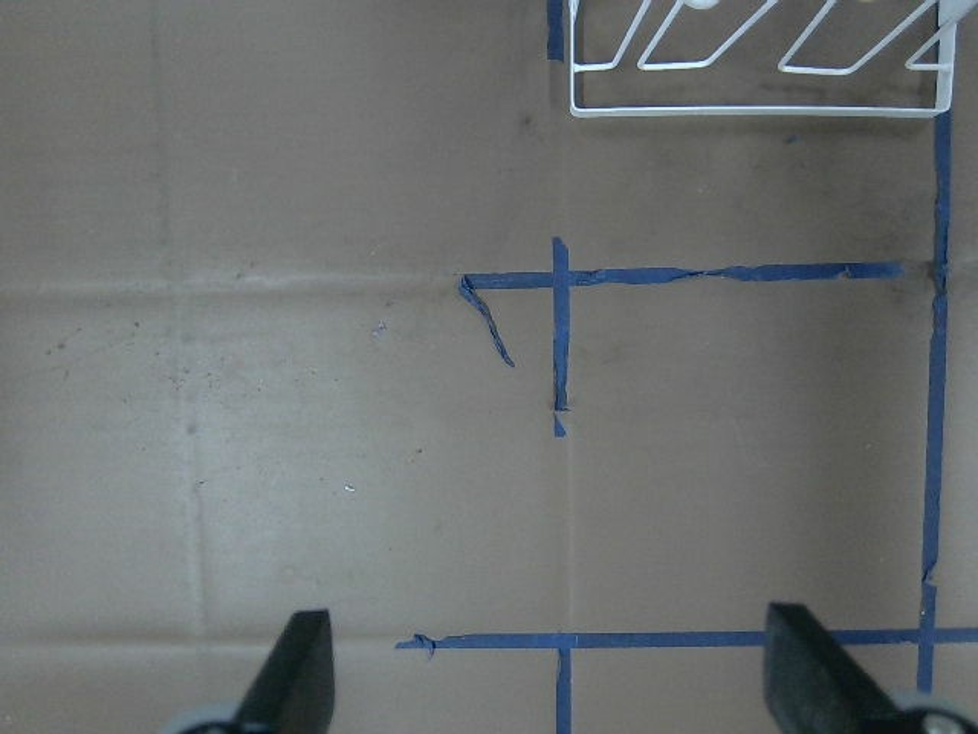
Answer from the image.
What movement along the gripper's own three axes takes its tips to the rack at [748, 109], in mm?
146 millimetres right, 185 millimetres up, 303 millimetres forward
